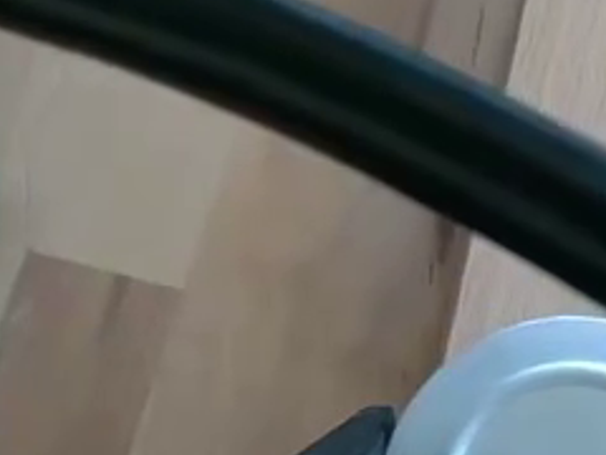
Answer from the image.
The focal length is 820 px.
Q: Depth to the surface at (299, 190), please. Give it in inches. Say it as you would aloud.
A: ten inches
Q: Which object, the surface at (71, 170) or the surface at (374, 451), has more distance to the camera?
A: the surface at (71, 170)
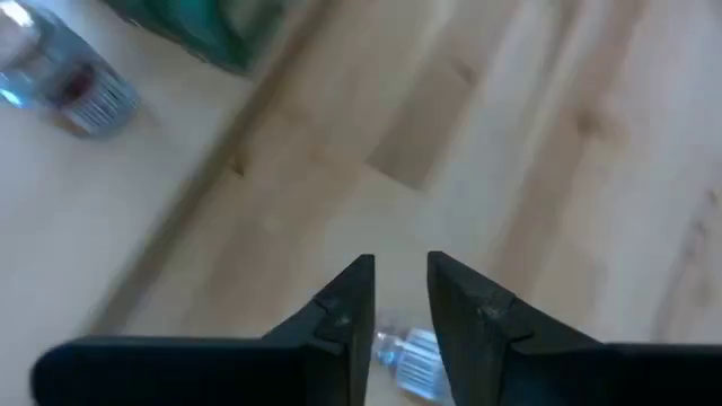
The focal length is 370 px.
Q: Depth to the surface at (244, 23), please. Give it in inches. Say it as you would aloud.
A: seven inches
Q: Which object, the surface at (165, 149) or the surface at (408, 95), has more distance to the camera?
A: the surface at (408, 95)
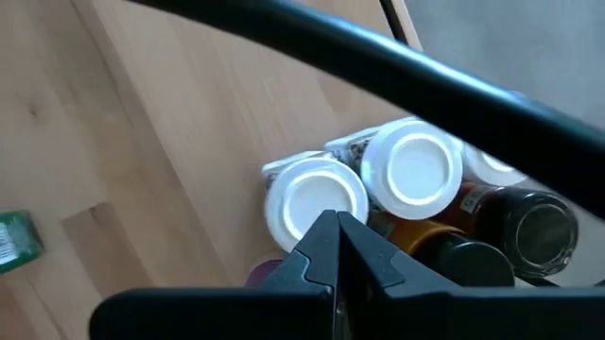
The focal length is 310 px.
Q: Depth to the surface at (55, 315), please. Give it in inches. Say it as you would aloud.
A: ten inches
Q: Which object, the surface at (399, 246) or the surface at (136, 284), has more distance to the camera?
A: the surface at (136, 284)
